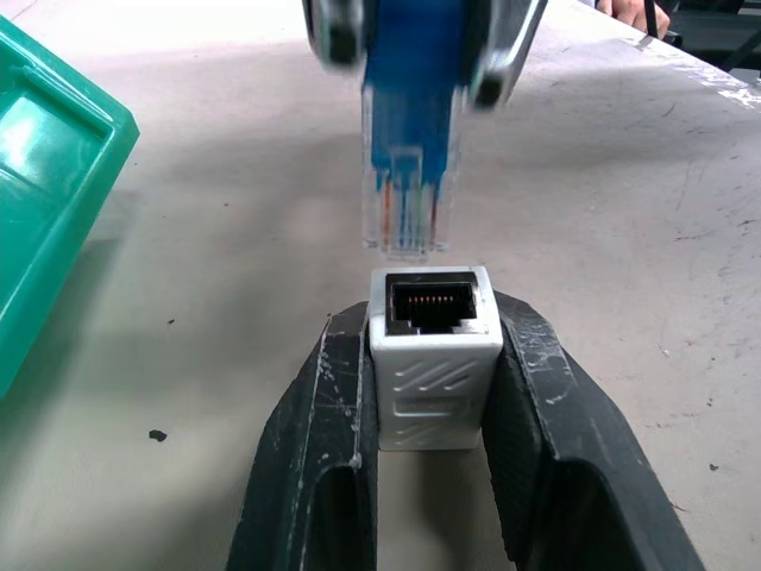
[request] Can I get the width of the white coupler at (431, 369)? Answer in a sentence.
[reply] I'd say 20 mm.
[request] In the real world, how long is the white coupler at (431, 369)? Tell me briefly.
[reply] Probably 34 mm.
[request] What is the distance between the camera and the white coupler at (431, 369)? Answer in a sentence.
[reply] The camera is 76 mm from the white coupler at (431, 369).
